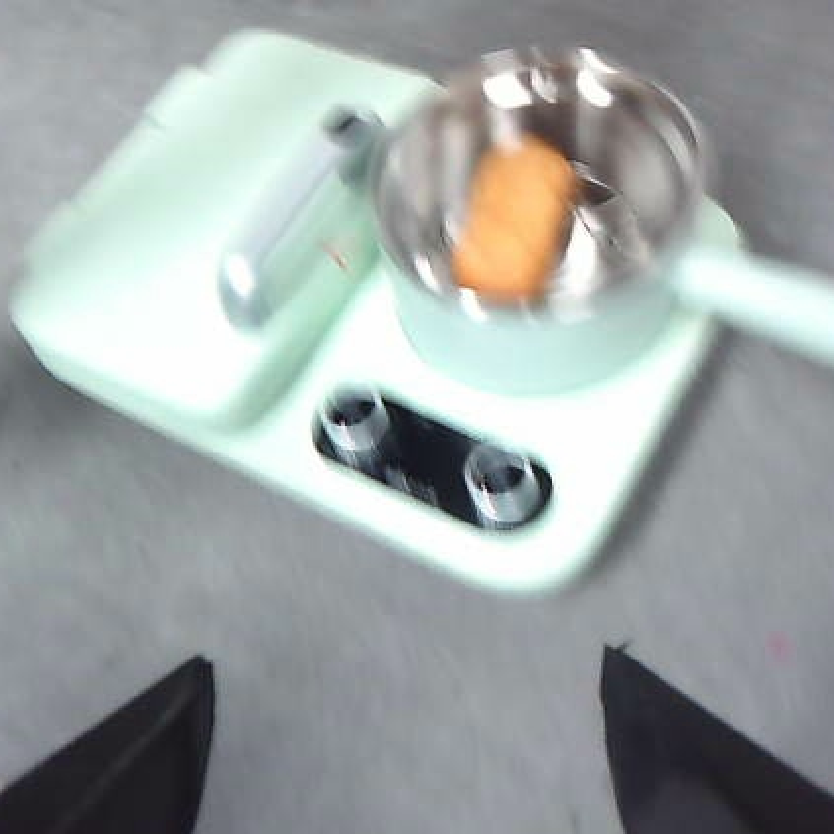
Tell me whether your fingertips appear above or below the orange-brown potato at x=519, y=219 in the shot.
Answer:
Below.
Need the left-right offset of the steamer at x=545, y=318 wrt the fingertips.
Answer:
Right: 2.5 in.
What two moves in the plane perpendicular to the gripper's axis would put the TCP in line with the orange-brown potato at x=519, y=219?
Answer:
Right: 2.1 in, then up: 1.2 in.
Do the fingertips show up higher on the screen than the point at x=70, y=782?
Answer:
Yes.
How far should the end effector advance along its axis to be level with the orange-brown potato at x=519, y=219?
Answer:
12.7 in.
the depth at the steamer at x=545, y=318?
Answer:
15.4 in.
